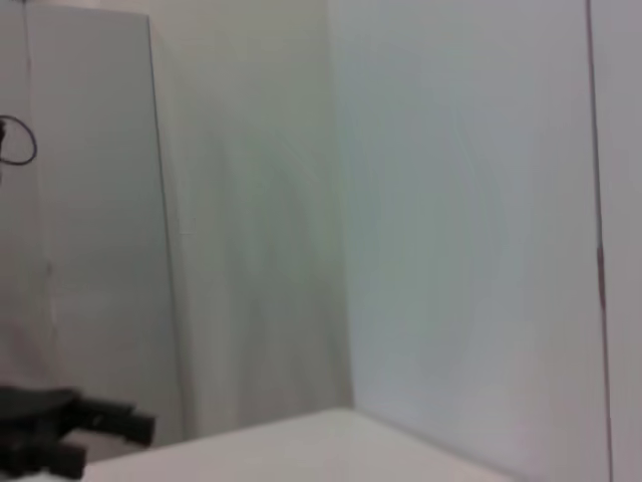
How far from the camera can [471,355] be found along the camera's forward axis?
0.568m

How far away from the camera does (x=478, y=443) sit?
1.866ft

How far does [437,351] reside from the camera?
0.611m

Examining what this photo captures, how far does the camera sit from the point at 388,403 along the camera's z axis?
69.4 cm

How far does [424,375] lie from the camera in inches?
24.89

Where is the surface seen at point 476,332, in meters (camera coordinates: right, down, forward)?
(0.137, 0.083, 0.560)

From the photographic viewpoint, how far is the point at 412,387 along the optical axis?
0.651 m

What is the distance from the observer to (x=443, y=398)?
609mm

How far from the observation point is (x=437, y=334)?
0.609 meters

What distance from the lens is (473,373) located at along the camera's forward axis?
569 mm
